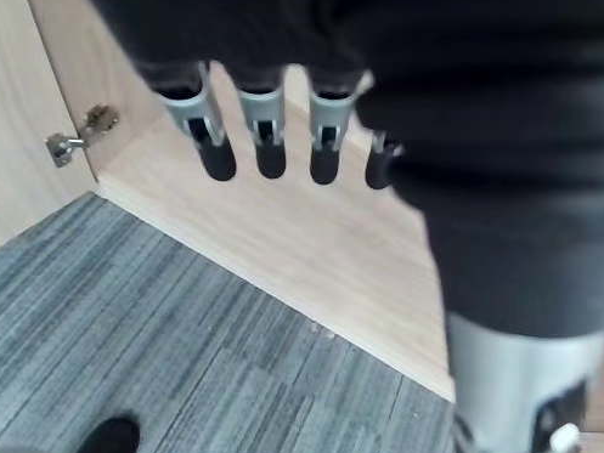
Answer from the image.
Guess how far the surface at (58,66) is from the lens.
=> 0.390 m
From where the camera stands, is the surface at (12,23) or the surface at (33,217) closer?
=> The surface at (12,23)
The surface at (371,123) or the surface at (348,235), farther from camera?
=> The surface at (348,235)
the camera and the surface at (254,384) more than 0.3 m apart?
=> Yes
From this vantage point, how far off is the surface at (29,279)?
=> 0.556 m
